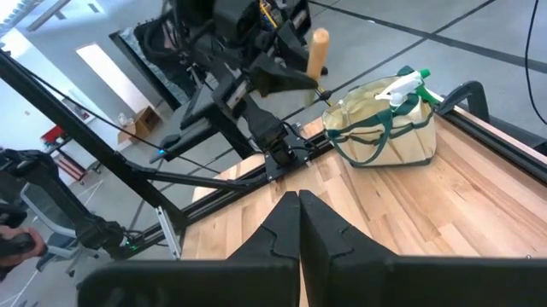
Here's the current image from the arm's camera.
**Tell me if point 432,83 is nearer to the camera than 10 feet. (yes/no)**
yes

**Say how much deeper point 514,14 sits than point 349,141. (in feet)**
5 feet

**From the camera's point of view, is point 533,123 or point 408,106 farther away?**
point 533,123

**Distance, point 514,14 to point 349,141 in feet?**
9 feet

